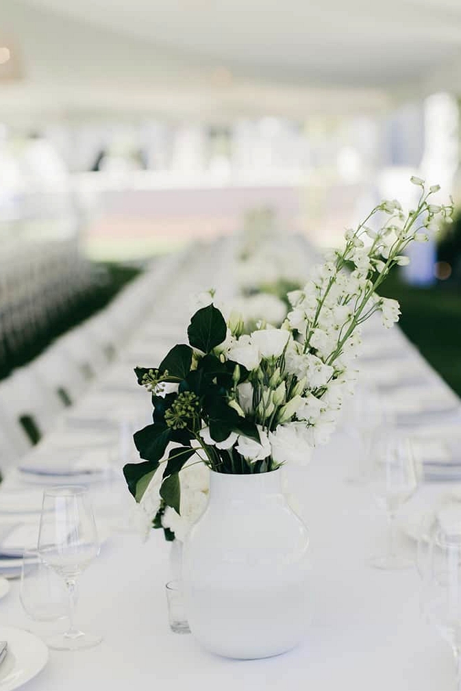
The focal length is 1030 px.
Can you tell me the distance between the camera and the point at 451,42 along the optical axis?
8273mm

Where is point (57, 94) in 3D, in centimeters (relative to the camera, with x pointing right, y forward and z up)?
(-192, 1139, 278)

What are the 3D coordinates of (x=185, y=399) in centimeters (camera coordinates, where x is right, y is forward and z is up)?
(-6, 131, -7)

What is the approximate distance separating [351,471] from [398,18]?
6147 millimetres

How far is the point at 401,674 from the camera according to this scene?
1.35m

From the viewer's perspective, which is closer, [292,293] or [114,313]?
[292,293]

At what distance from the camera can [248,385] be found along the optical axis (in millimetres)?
1345

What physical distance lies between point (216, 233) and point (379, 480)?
16.9m

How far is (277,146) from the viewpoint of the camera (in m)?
19.9

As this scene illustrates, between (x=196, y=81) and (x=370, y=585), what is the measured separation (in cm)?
1078

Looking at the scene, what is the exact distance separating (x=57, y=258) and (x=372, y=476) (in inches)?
380

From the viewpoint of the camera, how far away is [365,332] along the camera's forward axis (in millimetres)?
4723

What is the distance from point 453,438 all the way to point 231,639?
52.7 inches

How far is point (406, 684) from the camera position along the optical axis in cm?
132

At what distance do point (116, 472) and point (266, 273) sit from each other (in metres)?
2.22

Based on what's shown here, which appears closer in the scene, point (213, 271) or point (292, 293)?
point (292, 293)

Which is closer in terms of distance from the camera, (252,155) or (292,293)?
(292,293)

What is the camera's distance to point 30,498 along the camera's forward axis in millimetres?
2146

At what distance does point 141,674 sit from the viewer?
4.49 feet

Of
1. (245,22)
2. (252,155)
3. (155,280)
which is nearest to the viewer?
(155,280)

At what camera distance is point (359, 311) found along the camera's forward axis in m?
1.33

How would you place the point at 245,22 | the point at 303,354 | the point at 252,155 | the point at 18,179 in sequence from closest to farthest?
the point at 303,354
the point at 245,22
the point at 18,179
the point at 252,155

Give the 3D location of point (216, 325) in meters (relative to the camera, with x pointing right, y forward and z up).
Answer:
(-0.02, 1.34, 0.03)
